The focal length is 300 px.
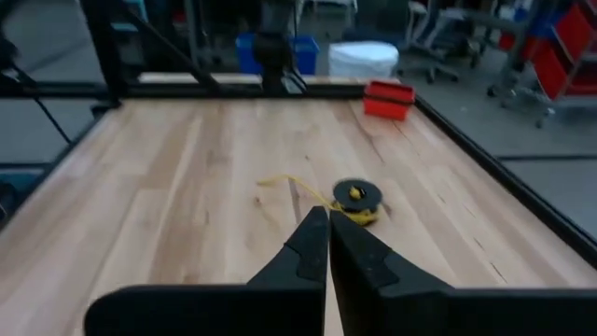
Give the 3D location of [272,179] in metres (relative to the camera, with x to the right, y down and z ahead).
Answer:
(-0.043, 0.016, 0.483)

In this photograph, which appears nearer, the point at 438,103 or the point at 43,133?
the point at 43,133

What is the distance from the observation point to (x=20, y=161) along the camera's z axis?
5.754ft

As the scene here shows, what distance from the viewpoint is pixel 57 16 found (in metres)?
4.385

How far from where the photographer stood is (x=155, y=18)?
85.14 inches

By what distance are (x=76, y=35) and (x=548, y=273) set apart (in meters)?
4.946

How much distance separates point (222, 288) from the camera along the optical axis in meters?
0.035

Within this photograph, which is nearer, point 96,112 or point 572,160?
point 96,112

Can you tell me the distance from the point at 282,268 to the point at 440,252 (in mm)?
375

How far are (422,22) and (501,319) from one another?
372.3 centimetres

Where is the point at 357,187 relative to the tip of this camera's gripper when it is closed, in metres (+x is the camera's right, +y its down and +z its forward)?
(0.071, 0.006, 0.315)

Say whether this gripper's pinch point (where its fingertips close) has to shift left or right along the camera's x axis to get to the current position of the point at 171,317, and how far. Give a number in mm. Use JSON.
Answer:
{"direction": "left", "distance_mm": 26}

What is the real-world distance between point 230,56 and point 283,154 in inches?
93.29

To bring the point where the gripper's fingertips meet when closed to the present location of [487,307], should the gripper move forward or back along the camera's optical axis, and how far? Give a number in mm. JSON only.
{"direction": "back", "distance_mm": 73}

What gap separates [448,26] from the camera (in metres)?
3.433

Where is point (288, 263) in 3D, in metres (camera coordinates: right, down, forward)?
(-0.002, 0.020, 0.066)

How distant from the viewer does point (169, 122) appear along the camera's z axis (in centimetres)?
62.0

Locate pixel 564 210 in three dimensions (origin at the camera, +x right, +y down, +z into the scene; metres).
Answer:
(1.463, 0.225, 1.654)

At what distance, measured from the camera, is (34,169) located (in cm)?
169.3

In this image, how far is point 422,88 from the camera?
319.4cm

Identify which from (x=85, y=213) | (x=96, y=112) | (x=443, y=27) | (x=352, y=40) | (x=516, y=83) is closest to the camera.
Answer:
(x=85, y=213)

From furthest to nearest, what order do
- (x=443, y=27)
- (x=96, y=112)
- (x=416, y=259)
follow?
(x=443, y=27) → (x=96, y=112) → (x=416, y=259)

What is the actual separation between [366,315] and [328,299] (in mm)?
276

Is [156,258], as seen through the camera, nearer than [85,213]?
Yes

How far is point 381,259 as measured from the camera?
6.9cm

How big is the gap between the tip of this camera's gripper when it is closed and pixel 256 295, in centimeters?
7.6

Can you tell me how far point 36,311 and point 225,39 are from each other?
3.165 meters
